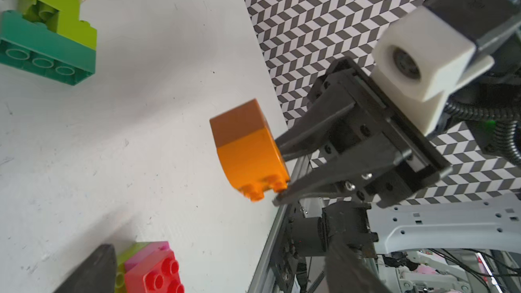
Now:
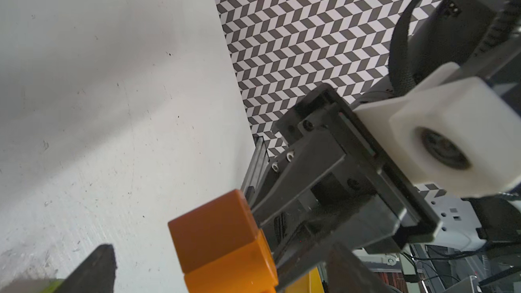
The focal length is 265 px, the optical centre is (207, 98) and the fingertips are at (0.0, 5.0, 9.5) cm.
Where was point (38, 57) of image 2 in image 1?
[121, 78]
